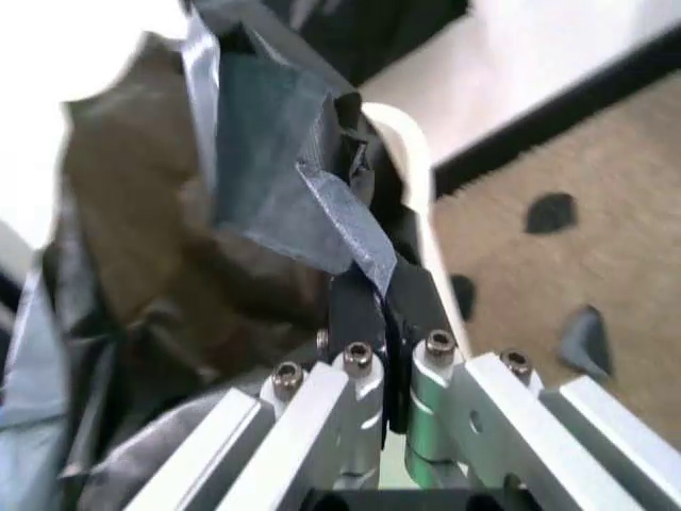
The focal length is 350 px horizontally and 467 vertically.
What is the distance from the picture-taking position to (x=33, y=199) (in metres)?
0.70

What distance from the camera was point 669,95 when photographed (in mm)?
464

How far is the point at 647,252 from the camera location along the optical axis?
1.231ft

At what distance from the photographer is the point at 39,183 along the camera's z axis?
678 millimetres

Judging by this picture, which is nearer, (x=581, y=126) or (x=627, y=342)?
(x=627, y=342)

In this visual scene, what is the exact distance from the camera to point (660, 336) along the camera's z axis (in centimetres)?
32.9

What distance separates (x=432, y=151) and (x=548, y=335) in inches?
11.21

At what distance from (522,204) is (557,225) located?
0.06 meters

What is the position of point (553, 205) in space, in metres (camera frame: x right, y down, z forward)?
(0.302, -0.053, 0.473)

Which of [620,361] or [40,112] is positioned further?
[40,112]

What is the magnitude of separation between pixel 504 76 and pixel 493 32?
5.4 centimetres

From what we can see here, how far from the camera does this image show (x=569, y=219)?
448 mm

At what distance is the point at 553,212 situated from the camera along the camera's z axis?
468 millimetres

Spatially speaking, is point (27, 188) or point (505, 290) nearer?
point (505, 290)

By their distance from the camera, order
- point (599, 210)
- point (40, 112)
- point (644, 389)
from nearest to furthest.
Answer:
point (644, 389) → point (599, 210) → point (40, 112)

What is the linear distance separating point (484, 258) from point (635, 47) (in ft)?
0.99

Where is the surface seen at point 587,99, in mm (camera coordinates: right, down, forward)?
(376, -176, 508)

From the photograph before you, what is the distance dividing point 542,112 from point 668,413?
0.35 m

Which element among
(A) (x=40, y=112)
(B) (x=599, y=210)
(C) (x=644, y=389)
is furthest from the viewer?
(A) (x=40, y=112)

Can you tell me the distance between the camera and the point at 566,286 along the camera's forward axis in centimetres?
40.5

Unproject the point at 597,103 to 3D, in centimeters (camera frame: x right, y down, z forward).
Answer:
(39.1, -17.1, 50.8)

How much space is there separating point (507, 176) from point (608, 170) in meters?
0.13

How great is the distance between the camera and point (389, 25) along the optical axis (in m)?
0.42
